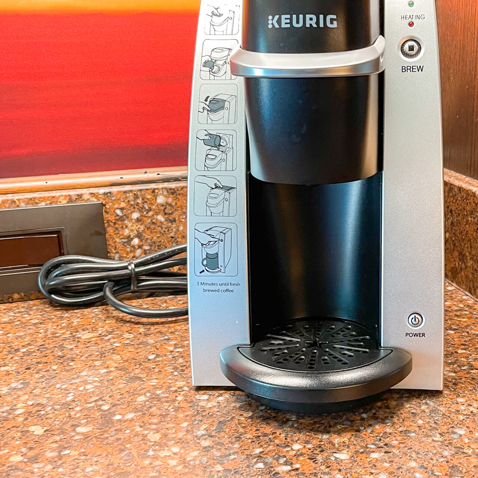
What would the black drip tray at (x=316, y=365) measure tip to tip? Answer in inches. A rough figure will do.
around 5in
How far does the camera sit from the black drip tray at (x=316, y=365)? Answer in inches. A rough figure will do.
around 22in
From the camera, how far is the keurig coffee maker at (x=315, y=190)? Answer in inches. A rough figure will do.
around 23in
